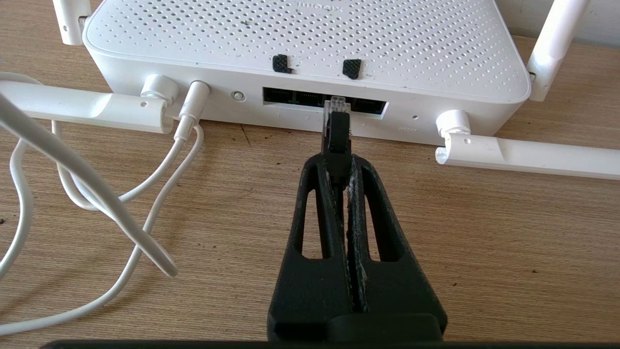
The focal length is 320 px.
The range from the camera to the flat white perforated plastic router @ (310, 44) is 13.8 centimetres.
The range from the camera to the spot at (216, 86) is 13.5 centimetres.
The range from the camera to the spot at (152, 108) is 12.5 centimetres.
